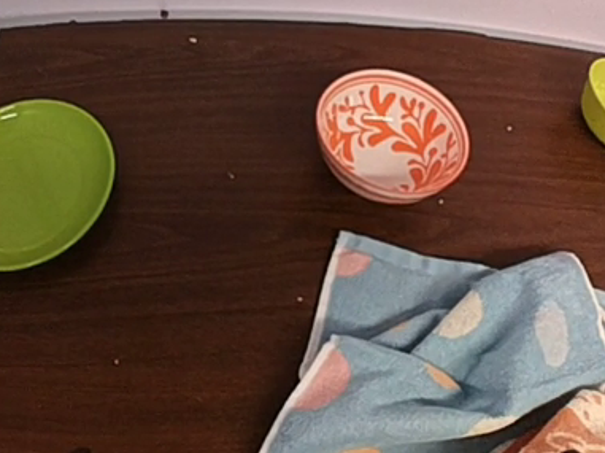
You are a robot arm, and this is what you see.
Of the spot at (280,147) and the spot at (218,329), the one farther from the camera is the spot at (280,147).
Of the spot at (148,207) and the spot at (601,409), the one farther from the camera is the spot at (148,207).
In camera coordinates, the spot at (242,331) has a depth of 35 cm.
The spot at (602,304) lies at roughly 39 cm from the camera.
